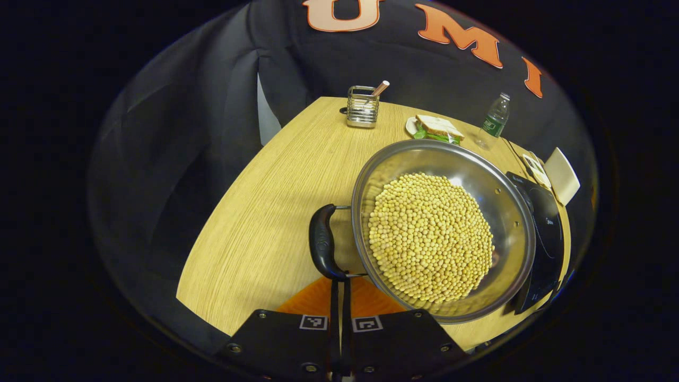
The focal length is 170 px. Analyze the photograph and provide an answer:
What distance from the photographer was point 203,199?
1.747 ft

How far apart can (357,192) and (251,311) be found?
0.19m

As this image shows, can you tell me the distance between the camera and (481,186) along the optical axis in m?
0.22

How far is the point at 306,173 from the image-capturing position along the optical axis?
0.27m

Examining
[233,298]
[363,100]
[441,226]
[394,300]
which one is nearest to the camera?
[394,300]

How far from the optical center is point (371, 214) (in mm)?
207

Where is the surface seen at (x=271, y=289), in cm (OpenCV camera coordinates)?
(-7.5, 12.0, 15.0)

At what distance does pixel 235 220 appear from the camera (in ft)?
0.68

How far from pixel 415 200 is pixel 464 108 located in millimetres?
594

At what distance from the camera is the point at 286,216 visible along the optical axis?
0.714 ft

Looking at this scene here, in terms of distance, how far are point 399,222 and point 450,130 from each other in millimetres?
315

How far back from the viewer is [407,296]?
0.14 m

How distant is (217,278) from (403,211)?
10.32 inches

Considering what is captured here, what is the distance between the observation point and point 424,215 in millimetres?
205

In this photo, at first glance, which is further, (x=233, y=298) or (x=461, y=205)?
(x=461, y=205)

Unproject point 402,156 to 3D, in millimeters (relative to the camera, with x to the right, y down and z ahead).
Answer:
(89, -60, 223)

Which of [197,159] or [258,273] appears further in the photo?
[197,159]
